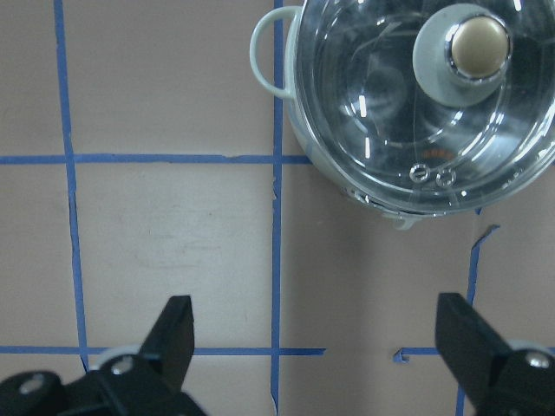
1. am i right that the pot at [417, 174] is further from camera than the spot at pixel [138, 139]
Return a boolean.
false
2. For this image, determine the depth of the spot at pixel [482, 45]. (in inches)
Looks like 10.2 inches.
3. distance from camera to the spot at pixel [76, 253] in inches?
Depth: 18.8 inches.
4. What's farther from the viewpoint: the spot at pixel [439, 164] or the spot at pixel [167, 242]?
The spot at pixel [167, 242] is further.
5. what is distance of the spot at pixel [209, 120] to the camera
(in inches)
17.9 inches.
